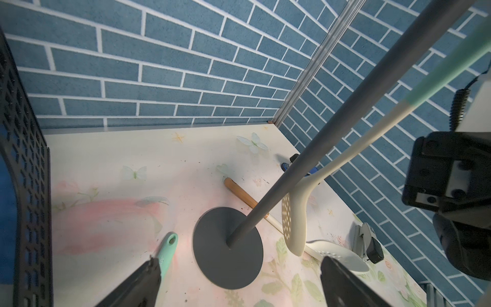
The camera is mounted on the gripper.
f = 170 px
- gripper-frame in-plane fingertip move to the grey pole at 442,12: Right 11.8 centimetres; up 11.7 centimetres.
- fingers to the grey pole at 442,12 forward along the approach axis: 6.6 centimetres.
